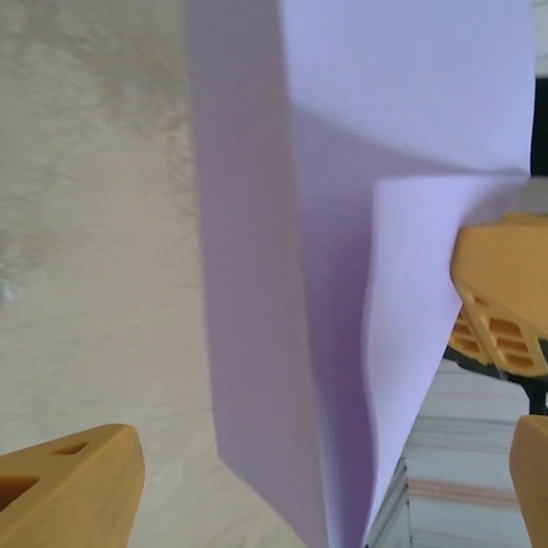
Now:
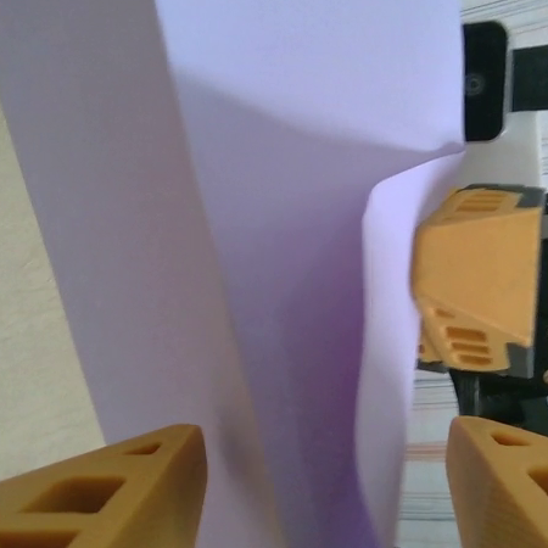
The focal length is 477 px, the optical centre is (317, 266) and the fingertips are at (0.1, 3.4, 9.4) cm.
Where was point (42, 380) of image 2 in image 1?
[160, 368]
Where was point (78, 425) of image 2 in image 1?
[183, 415]
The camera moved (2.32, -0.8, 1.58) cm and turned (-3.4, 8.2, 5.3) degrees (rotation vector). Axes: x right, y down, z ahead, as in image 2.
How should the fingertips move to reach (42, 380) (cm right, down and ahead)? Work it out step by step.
Match in image 1: (160, 368)
Lens distortion: too large to triangulate
Estimated depth ≈ 27.1 cm
Right of the camera ≈ -15.9 cm
Down from the camera ≈ 6.6 cm
Offset = (right, down, depth) - fingertips = (-15.9, 6.6, 27.1) - (0.1, 3.4, 9.4) = (-16.0, 3.2, 17.7) cm
Between the fingers? no
